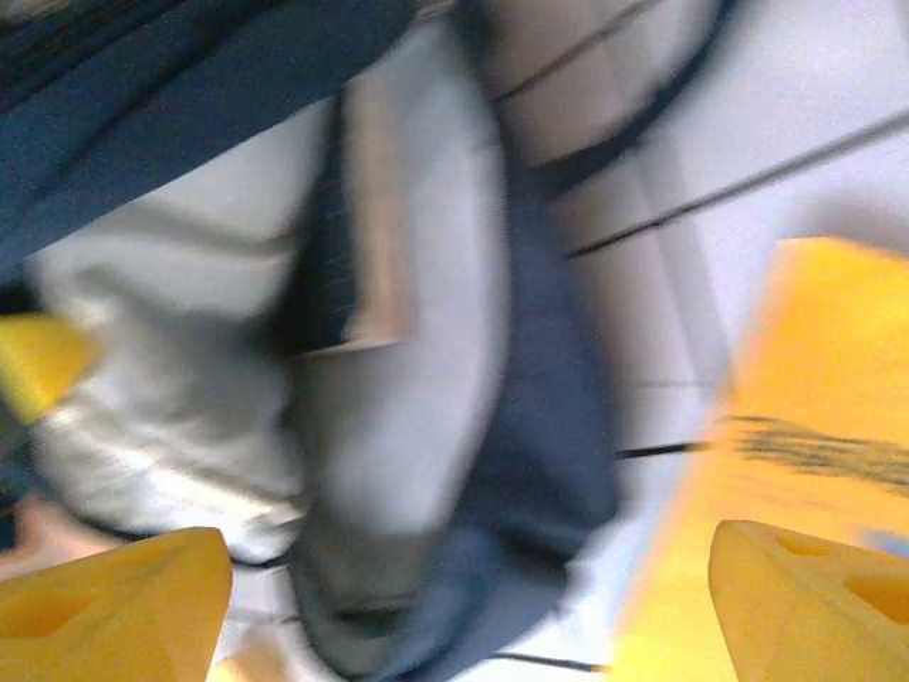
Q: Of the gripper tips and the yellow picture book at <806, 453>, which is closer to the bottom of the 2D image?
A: the gripper tips
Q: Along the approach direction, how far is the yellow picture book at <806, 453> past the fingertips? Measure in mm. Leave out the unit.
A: 92
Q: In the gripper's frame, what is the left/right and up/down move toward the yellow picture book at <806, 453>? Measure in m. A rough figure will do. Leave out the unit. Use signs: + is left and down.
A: (-0.12, 0.05)
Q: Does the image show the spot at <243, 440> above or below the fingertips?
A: above
